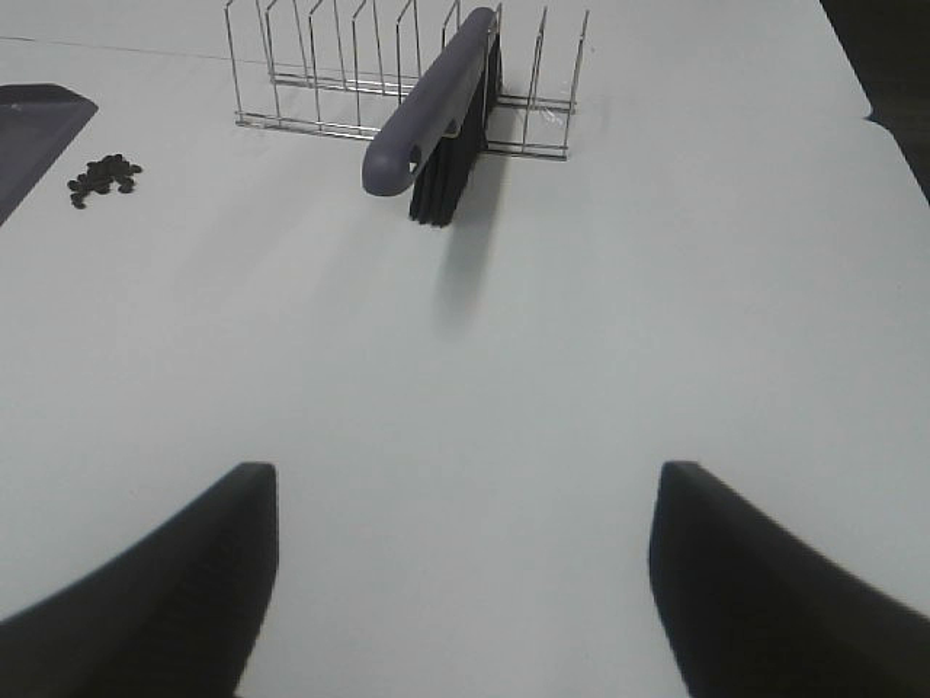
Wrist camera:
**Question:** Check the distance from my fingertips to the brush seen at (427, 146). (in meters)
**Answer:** 0.340 metres

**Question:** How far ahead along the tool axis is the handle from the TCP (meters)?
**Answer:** 0.371 metres

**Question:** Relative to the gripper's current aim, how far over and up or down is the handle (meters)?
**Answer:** left: 0.012 metres, up: 0.036 metres

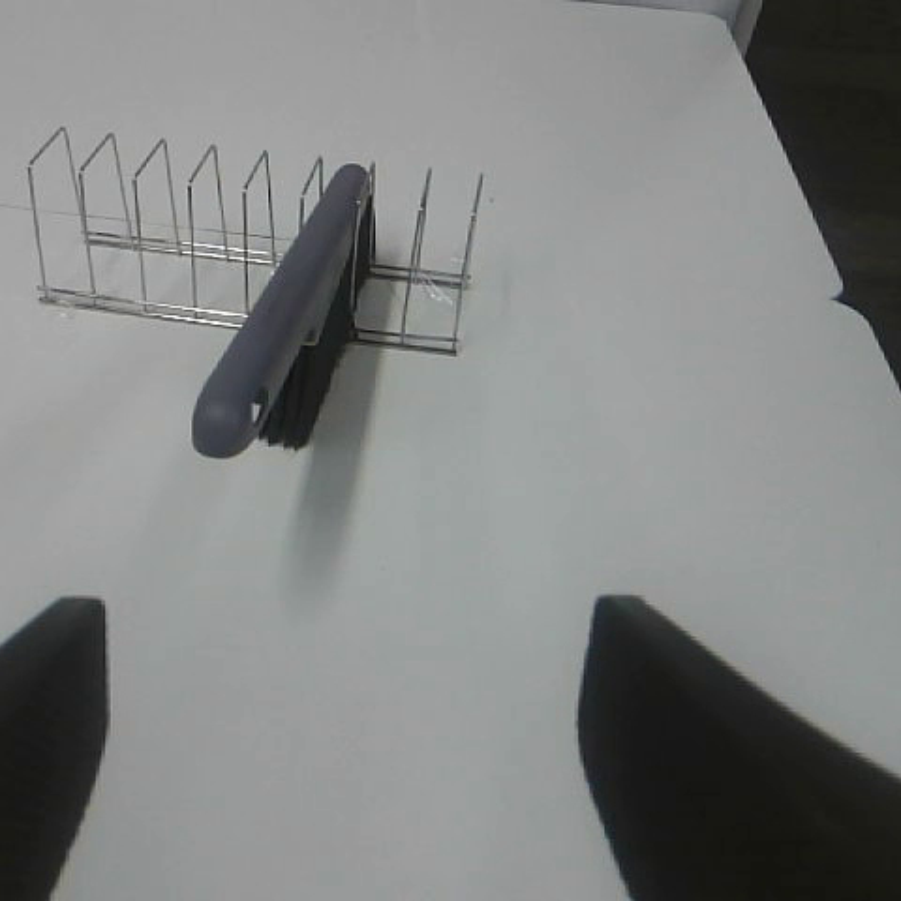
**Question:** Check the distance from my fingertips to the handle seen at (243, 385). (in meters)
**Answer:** 0.298 metres

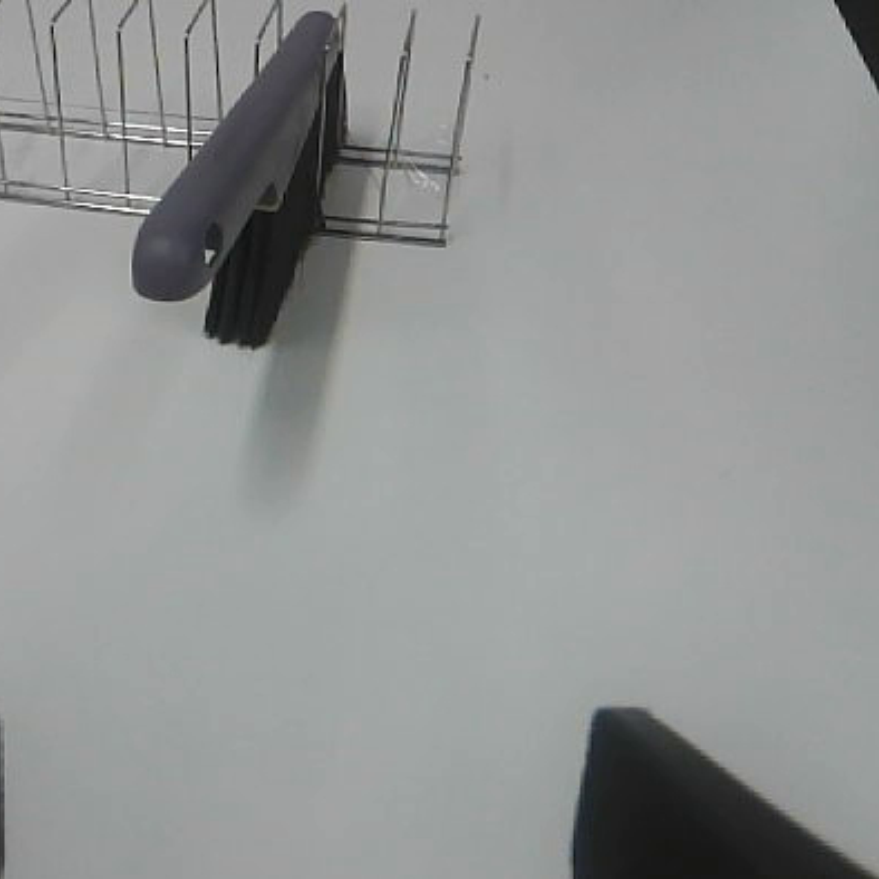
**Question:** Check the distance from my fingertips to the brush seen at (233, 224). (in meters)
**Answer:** 0.341 metres

